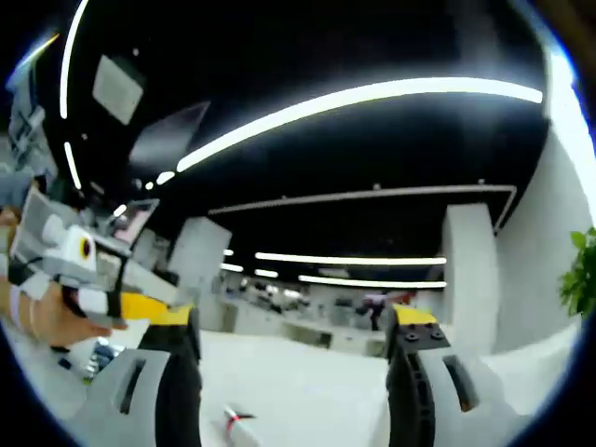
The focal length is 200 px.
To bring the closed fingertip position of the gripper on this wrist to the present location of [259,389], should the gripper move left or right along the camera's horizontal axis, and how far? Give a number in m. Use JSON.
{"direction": "left", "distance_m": 0.082}

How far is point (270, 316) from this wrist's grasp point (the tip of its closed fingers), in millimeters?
2857

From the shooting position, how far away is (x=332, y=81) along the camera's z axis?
1589 millimetres

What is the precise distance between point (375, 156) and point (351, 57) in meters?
1.307

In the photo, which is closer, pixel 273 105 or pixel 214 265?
pixel 273 105

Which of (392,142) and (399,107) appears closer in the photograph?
(399,107)

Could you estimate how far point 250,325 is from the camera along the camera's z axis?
8.633 feet

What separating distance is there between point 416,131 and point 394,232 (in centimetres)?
215.2

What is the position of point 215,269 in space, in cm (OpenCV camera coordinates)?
(-192.2, 112.6, 442.1)

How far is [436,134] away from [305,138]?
1.624 metres

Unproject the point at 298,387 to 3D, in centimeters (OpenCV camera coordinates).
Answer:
(0.7, 36.8, 32.8)

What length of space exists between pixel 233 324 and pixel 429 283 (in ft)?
14.695

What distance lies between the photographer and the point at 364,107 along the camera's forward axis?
173.5 cm

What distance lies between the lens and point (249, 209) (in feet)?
13.432

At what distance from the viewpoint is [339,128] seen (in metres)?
2.100

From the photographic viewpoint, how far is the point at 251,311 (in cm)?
277.8

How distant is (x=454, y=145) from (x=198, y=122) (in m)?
2.483

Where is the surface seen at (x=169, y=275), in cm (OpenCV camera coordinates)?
(-287.2, 119.8, 377.5)

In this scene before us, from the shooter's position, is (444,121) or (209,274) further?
(209,274)

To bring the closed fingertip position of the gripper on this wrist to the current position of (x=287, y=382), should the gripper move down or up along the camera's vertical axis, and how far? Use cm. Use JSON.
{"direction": "down", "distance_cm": 31.8}

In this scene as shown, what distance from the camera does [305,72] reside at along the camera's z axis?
1576 mm

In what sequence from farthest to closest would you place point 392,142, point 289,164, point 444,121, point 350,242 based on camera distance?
point 350,242, point 289,164, point 392,142, point 444,121

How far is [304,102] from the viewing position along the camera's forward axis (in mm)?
1563

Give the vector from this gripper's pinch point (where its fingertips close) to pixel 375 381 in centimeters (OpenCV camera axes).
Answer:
(21.9, 39.9, 26.8)

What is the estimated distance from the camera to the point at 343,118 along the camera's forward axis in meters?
1.958

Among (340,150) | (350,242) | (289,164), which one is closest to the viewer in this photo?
(340,150)

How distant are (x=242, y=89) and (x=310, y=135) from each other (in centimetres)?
103.5
